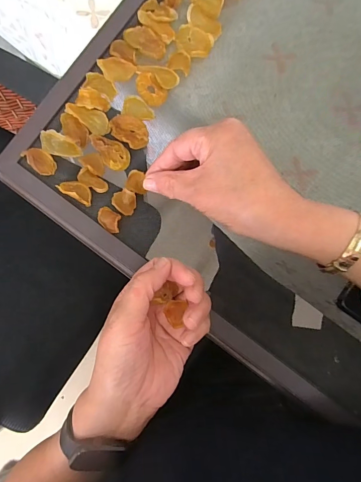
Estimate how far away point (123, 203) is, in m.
0.29
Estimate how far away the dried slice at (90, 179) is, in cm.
29.4
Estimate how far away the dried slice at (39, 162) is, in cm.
29.1
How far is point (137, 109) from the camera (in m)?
0.30
